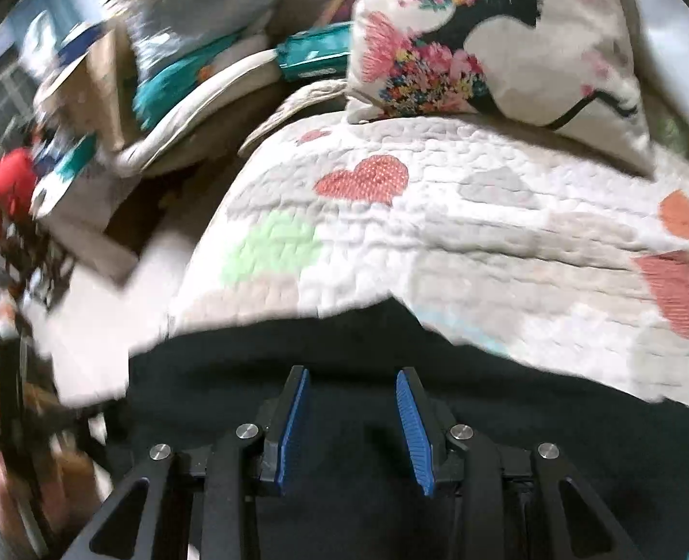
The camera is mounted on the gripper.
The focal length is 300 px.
pixel of the quilt	452,235
true distance the spot at 552,422 to the spot at 313,178	299 millimeters
